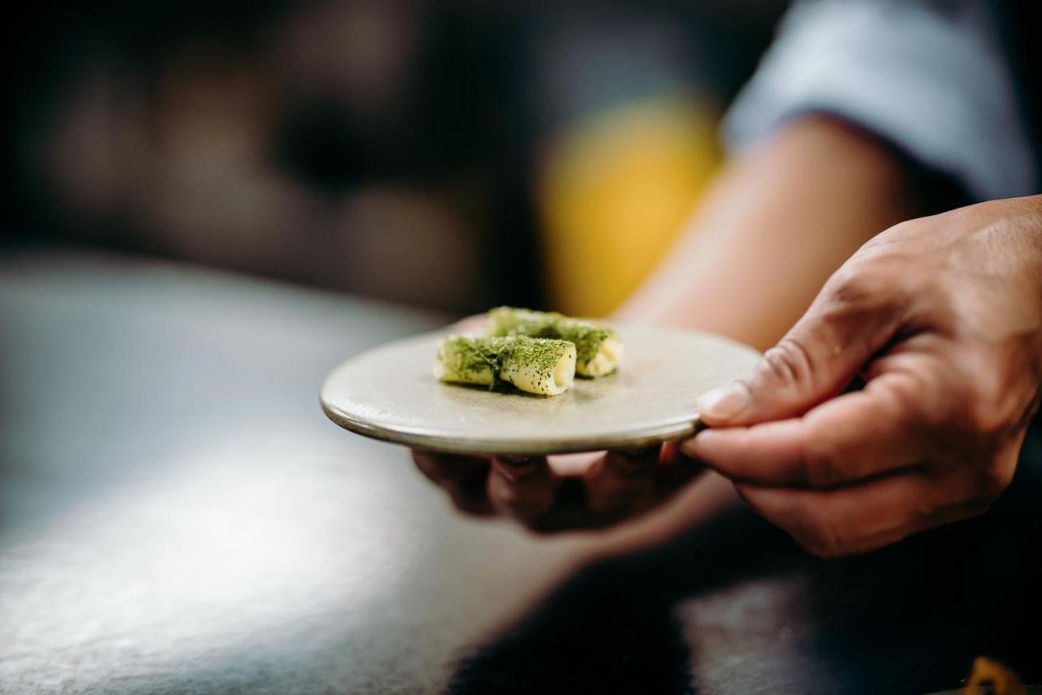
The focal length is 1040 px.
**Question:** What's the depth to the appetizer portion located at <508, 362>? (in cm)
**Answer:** 38.9 centimeters.

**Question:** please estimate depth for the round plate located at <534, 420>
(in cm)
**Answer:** Roughly 34.4 centimeters.

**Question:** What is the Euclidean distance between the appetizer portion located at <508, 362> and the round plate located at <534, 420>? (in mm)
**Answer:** Best guess: 49 millimeters.

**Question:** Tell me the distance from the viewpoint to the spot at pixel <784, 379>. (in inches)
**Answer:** The spot at pixel <784, 379> sits about 13.7 inches away.

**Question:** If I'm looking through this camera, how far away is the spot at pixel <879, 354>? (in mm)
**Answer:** 353 millimeters, roughly.

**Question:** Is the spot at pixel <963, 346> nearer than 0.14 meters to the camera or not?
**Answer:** No.

